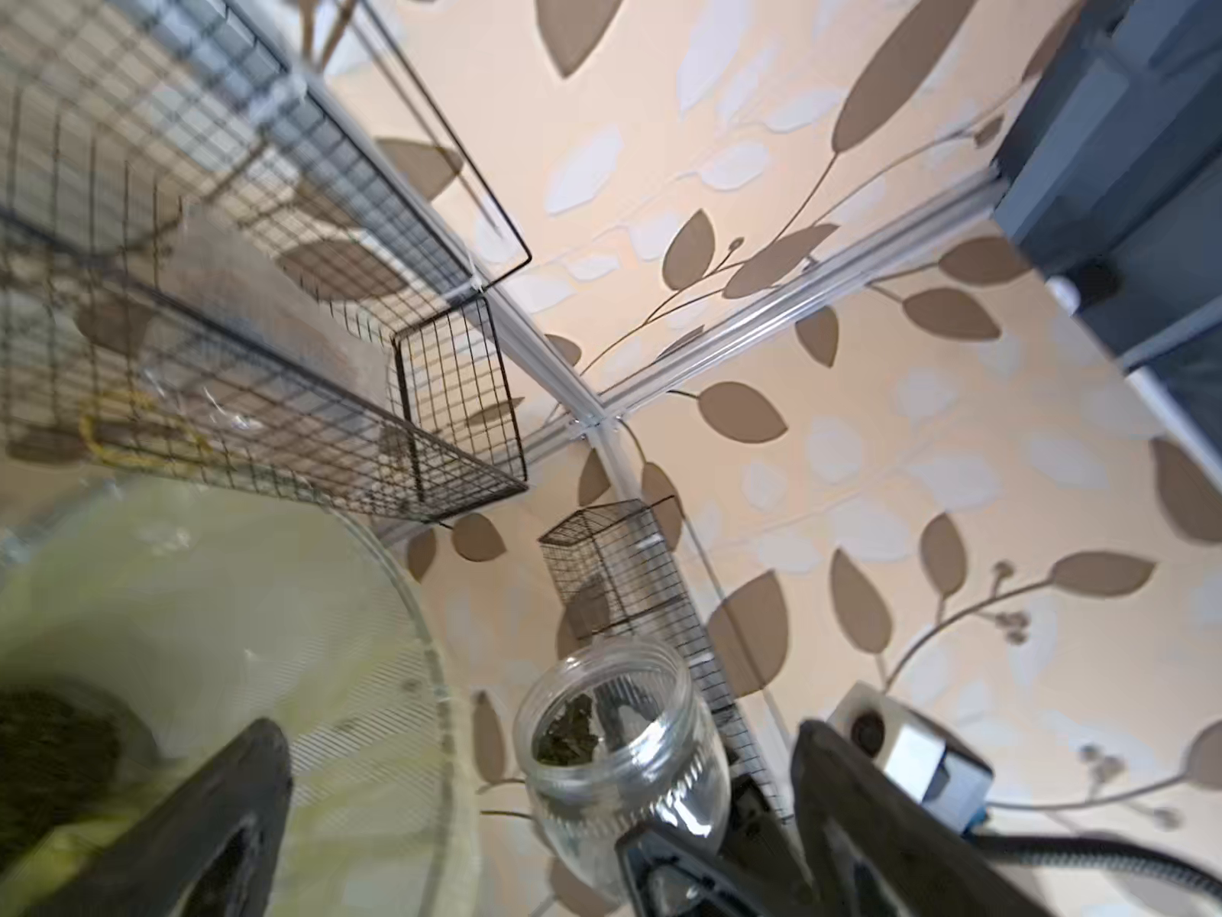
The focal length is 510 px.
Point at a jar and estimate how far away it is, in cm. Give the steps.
Location: (652, 772)
Opposite edges: (533, 811), (711, 722)
Size in pixels = √((711 - 533)² + (811 - 722)²) = 199 px
Physical size ≈ 8.0 cm
Depth = focal length × physical size / size in pixels = 510 × 8.0 / 199 = 20.5 cm
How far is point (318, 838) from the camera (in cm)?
32.9
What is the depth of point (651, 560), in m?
0.65
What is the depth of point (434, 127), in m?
0.30
